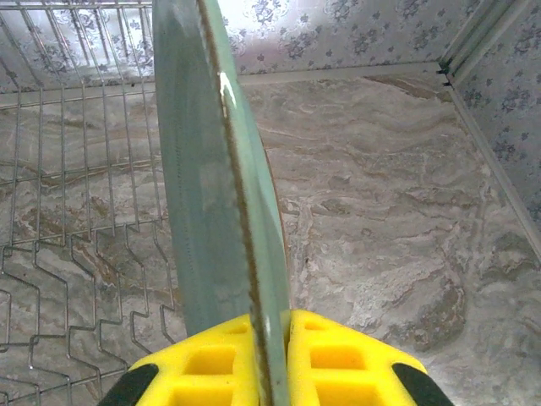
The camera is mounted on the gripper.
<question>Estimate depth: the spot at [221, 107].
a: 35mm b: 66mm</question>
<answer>b: 66mm</answer>
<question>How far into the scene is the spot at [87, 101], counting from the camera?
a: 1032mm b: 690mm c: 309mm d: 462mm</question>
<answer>d: 462mm</answer>
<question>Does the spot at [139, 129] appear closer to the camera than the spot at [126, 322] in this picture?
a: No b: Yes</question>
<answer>a: No</answer>
